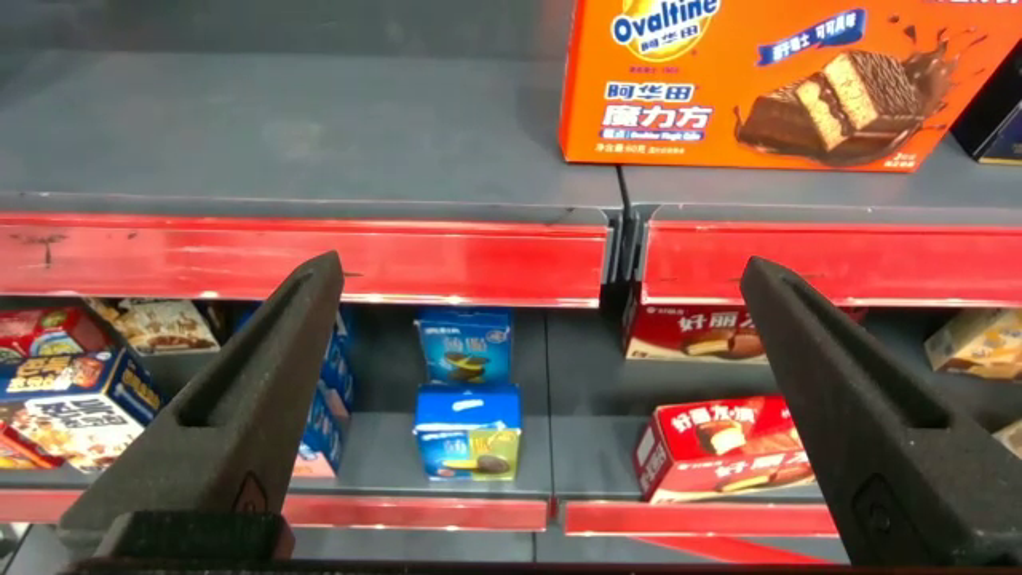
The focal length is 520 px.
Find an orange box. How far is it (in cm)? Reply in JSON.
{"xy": [796, 85], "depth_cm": 22.2}
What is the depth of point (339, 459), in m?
0.558
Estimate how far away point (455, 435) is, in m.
0.479
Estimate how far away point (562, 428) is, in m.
0.592
